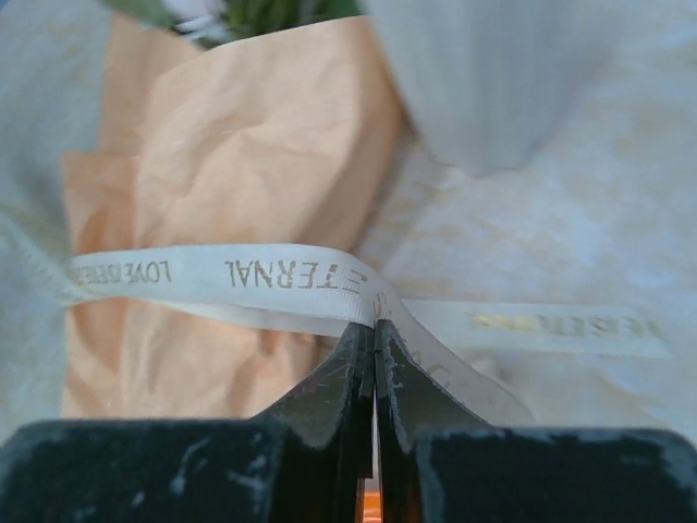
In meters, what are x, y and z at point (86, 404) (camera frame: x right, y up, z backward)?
(-0.149, -0.082, -0.278)

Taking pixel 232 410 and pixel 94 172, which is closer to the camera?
pixel 232 410

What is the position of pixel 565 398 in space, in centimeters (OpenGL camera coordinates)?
(11.1, -7.0, -23.0)

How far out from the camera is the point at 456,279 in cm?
26.3

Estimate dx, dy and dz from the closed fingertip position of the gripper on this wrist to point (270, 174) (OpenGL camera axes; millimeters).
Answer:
(-47, 65, -92)

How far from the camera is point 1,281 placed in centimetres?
38.2

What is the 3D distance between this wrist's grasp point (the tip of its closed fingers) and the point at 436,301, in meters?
0.123

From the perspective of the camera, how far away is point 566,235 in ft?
0.815

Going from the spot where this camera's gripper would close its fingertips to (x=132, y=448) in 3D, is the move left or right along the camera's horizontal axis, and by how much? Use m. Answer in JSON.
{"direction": "left", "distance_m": 0.023}

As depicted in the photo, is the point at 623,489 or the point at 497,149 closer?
the point at 623,489

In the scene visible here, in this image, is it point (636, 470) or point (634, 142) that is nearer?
point (636, 470)

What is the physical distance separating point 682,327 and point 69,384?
33.4cm

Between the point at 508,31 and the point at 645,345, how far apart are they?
0.167m

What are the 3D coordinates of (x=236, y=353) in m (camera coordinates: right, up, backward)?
(-0.056, -0.046, -0.242)

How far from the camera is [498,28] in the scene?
0.157 metres

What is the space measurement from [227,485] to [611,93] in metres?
0.297

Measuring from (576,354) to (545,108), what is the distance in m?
0.127

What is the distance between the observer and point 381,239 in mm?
284

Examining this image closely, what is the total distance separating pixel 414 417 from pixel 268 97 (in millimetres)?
198

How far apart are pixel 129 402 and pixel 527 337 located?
207 millimetres

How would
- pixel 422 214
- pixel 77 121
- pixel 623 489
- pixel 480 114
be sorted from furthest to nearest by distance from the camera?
pixel 77 121 > pixel 422 214 > pixel 480 114 > pixel 623 489

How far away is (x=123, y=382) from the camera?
0.244 meters

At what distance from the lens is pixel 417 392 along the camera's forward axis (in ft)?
0.285

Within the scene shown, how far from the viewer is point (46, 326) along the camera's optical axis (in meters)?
0.357

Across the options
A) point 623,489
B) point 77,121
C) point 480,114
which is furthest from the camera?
point 77,121

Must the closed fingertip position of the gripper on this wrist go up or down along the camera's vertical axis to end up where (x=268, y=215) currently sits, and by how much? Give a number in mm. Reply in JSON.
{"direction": "up", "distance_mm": 45}

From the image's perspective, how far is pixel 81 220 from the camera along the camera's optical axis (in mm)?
289
